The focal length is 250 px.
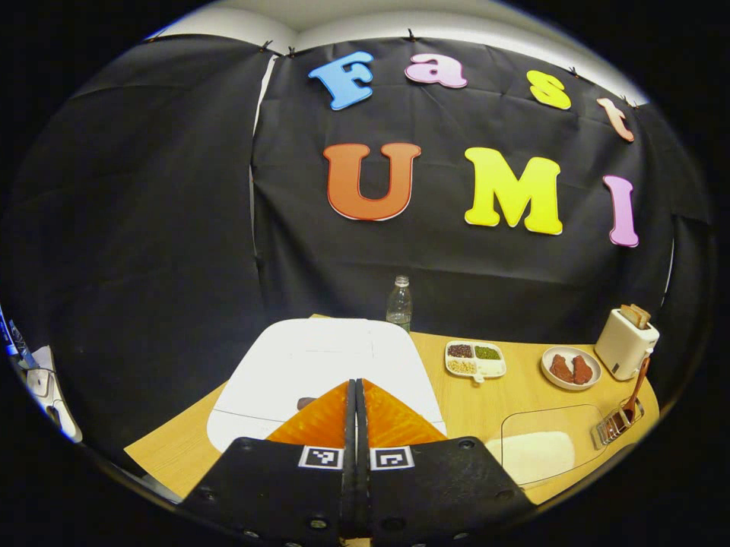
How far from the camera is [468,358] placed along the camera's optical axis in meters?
0.504

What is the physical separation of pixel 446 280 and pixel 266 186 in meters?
0.692

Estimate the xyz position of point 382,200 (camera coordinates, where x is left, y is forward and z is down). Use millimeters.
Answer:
(-52, 709, -251)

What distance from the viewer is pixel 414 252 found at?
71.9cm

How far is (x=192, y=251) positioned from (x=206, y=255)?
54 mm

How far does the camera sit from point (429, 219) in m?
0.688

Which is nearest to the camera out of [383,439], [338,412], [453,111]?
[383,439]

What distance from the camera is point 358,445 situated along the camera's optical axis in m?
0.076

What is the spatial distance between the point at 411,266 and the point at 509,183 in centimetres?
43.2

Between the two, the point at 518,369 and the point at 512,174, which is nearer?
the point at 518,369

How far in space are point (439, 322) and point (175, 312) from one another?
845 millimetres

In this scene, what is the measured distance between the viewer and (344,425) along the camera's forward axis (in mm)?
93

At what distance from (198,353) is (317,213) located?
0.674m

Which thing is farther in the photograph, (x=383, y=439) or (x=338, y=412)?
(x=338, y=412)

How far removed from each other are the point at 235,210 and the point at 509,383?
944 mm

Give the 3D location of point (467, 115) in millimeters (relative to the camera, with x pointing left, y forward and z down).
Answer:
(-321, 562, -572)

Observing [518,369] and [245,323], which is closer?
[518,369]

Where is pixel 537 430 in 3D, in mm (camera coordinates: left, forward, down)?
(-303, 252, 310)

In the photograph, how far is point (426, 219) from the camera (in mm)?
690

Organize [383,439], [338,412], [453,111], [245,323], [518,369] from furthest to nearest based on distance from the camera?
[245,323], [453,111], [518,369], [338,412], [383,439]

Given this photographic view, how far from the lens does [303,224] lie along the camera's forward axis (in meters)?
0.754

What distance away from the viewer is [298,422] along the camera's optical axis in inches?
3.65

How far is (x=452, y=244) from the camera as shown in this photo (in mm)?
687
